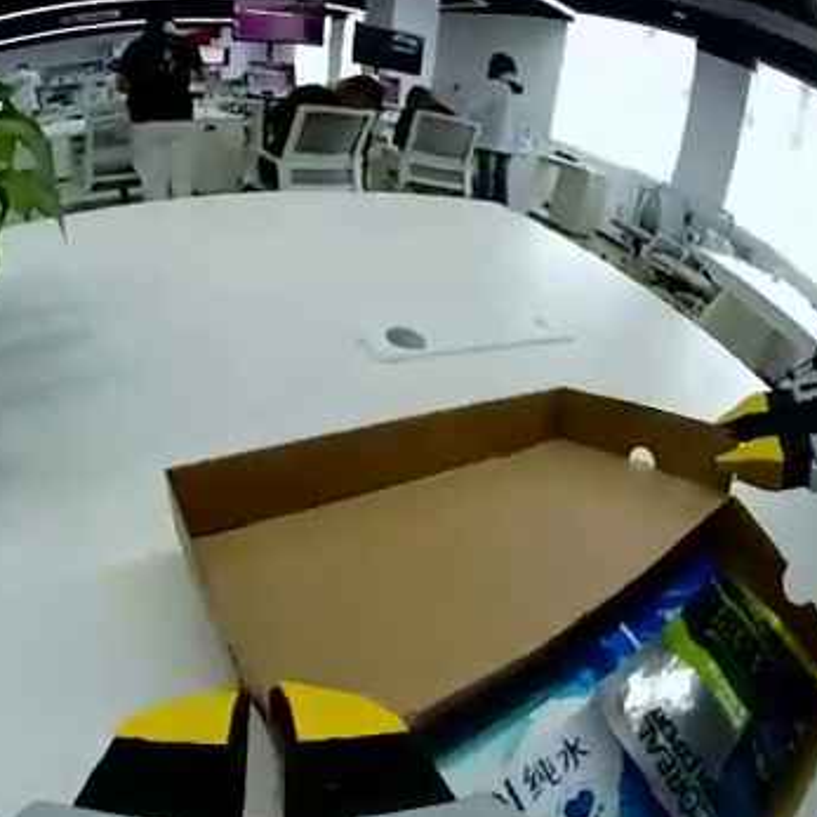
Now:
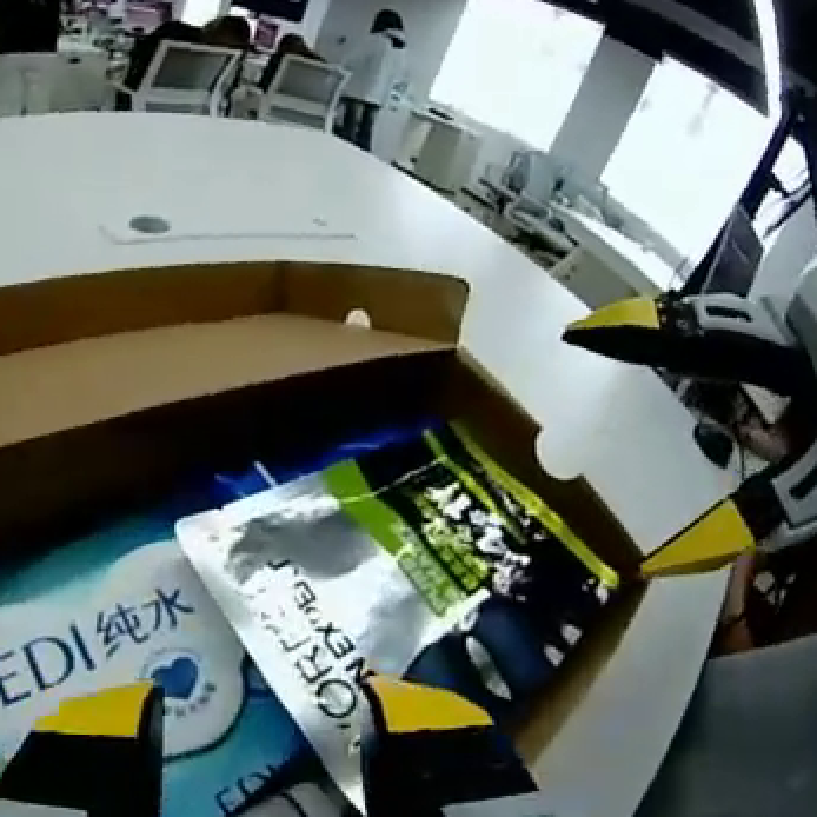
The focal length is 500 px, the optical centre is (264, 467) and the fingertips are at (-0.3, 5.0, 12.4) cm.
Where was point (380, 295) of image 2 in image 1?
[663, 439]
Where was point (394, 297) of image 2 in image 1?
[677, 443]
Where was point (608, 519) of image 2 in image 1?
out of view
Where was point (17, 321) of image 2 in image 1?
[350, 470]
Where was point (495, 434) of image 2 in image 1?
[757, 573]
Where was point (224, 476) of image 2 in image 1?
[605, 640]
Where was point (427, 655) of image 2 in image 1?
[732, 760]
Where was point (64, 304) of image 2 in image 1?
[386, 450]
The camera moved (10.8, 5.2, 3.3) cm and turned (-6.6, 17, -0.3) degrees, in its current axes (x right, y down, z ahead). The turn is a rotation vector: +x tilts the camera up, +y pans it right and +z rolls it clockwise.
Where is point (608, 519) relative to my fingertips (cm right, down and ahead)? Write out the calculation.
Same point in image 1: out of view, so can't triangulate
Estimated depth ~ 18.4 cm
Right of the camera ~ 15.4 cm
Down from the camera ~ 2.3 cm
From the fingertips = (right, down, depth) - fingertips = (15.4, 2.3, 18.4) - (-0.3, 5.0, 12.4) = (15.7, -2.7, 6.0) cm
Would the fingertips close on that exact spot? no
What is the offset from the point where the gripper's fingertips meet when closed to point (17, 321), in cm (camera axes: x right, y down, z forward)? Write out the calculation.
Same point in image 1: (350, 470)
Lens distortion: too large to triangulate
Estimated depth ~ 24.7 cm
Right of the camera ~ -13.8 cm
Down from the camera ~ -8.2 cm
From the fingertips = (right, down, depth) - fingertips = (-13.8, -8.2, 24.7) - (-0.3, 5.0, 12.4) = (-13.5, -13.2, 12.3) cm
Would the fingertips close on that exact spot? no
